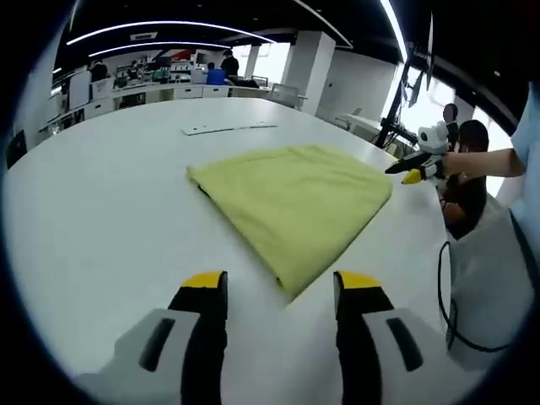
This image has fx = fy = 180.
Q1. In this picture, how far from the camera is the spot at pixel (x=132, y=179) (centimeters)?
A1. Around 19.0 cm.

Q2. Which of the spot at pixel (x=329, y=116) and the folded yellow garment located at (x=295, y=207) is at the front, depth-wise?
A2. Looks like the folded yellow garment located at (x=295, y=207).

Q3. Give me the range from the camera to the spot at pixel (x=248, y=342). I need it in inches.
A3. About 3.6 in.

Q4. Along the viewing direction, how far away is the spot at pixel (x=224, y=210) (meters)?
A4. 0.183 m or so.

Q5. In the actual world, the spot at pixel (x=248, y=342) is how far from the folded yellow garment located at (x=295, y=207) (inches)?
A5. Around 6.2 in, point to point.

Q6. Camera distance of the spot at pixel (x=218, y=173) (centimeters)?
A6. It's 23.7 cm away.

